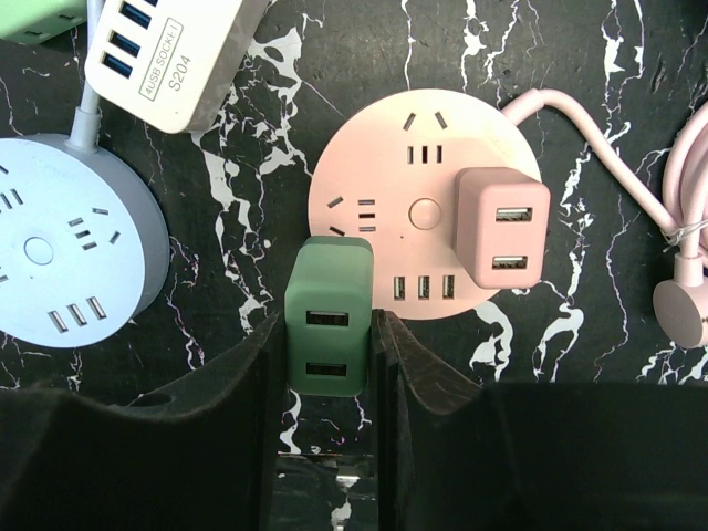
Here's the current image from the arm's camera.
Q1. To get rid of the white power strip at (166, 58) with a single half-width crop, which side should I cut away, left or right?
A1. Left

Q2. Is the pixel column number of the white power strip at (166, 58) higher than that of the image's centre column?
A2. No

Q3. After mirroring the image top-to-bottom, which would appear higher, the teal plug at (330, 287) or the white power strip at (166, 58)?
A3. The teal plug

Q4. With y measured upward from the image's bottom edge, is the y of the teal plug at (330, 287) greater than the y of the white power strip at (166, 58)?
A4. No

